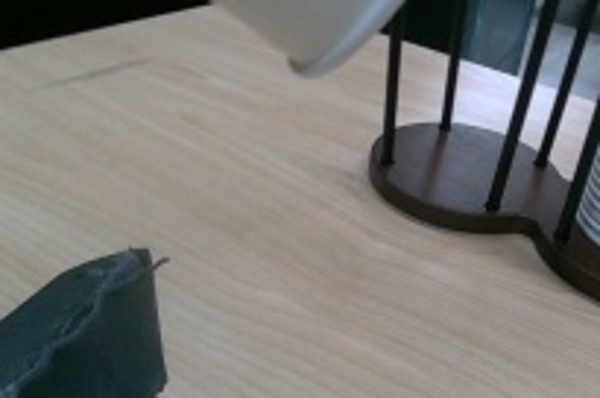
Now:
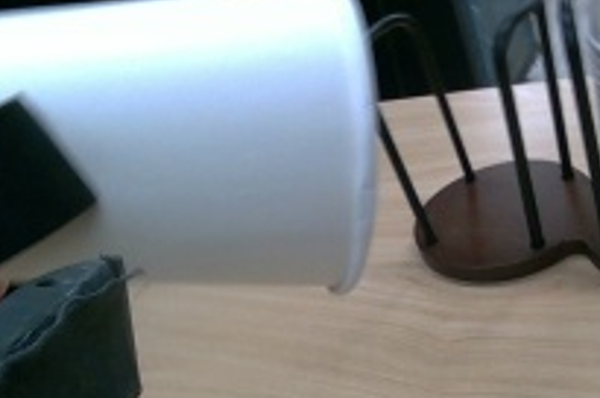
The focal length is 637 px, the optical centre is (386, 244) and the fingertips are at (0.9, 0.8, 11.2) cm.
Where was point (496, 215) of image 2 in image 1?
[457, 167]
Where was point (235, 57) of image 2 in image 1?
out of view
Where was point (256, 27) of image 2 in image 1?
out of view
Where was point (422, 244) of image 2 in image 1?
[377, 161]
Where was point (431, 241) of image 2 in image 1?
[387, 161]
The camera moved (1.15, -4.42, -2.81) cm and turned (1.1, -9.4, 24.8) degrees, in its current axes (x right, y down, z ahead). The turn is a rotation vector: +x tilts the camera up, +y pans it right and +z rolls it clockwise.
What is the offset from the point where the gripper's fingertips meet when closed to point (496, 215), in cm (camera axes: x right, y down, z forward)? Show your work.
Same point in image 1: (457, 167)
Lens distortion: small
With the camera's turn undone = (457, 167) rotated by (-1.1, 9.4, -24.8) degrees = (524, 131)
Disparity in y = 131 - 215 = -84 px
Pixels from centre = 131 - 244 = -113 px
Depth = (focal length · move down - pixels from centre · move ahead) / disparity = (637 · (-4.42) - (-113) · (-2.81)) / (-84) = (-2815.54 - 317.53) / (-84) = -3133.07 / (-84) = 37.3 cm
Right of the camera = (x - centre x) · depth / focal length = (496 - 386) · 37.3 / 637 = 6.4 cm
Down from the camera = (y - centre y) · depth / focal length = (215 - 244) · 37.3 / 637 = -1.7 cm
Offset = (right, down, depth) - fingertips = (6.4, -1.7, 37.3) - (0.9, 0.8, 11.2) = (5.5, -2.5, 26.1) cm
Between the fingers? no
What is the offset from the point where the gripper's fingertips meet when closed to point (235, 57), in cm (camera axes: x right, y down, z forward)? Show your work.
Same point in image 1: out of view, so can't triangulate
Depth by eye ≈ 12.4 cm
Right of the camera = (x - centre x) · depth / focal length = (235 - 386) · 12.4 / 637 = -2.9 cm
Down from the camera = (y - centre y) · depth / focal length = (57 - 244) · 12.4 / 637 = -3.6 cm
Offset = (right, down, depth) - fingertips = (-2.9, -3.6, 12.4) - (0.9, 0.8, 11.2) = (-3.8, -4.4, 1.2) cm
Between the fingers? no
